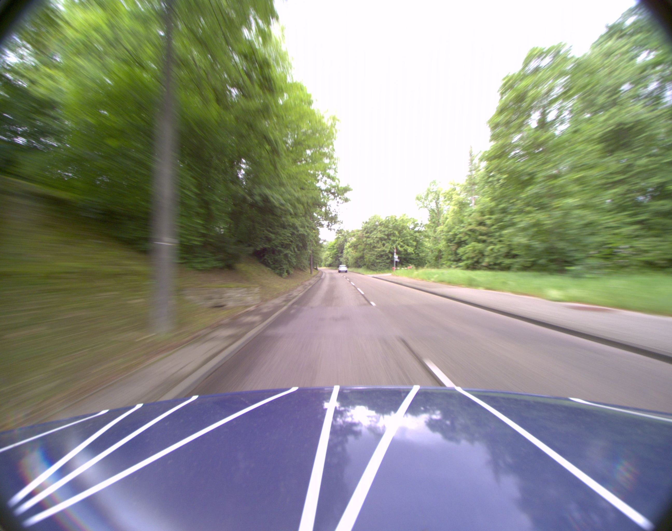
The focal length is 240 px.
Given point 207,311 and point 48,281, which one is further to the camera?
point 207,311

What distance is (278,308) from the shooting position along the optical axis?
9.15m

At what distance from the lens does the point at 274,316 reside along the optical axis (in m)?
7.77

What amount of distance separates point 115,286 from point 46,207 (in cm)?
422

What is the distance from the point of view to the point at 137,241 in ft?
26.9

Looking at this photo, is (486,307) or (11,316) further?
(486,307)

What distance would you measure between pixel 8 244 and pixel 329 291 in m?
12.3

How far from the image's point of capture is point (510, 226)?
46.2ft

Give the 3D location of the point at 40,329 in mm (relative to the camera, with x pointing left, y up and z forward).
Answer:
(4555, -933, 3619)

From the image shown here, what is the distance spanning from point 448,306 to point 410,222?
3329 centimetres

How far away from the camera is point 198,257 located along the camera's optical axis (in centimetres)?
946

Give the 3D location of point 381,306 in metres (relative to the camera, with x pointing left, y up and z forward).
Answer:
(-1.88, -1.61, 9.99)

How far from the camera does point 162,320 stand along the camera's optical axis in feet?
14.6

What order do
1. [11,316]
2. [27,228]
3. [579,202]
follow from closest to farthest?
[11,316]
[27,228]
[579,202]

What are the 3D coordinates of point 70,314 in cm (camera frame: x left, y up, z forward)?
(469, -82, 415)

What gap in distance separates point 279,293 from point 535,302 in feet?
38.1

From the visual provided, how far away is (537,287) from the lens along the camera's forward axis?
993 centimetres

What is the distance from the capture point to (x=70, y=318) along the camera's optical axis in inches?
162

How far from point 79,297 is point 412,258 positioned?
40.9 metres

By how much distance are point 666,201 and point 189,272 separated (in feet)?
91.0

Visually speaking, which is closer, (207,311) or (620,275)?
(207,311)

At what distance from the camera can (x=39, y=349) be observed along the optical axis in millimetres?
3271

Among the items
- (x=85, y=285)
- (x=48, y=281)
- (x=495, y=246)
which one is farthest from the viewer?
(x=495, y=246)
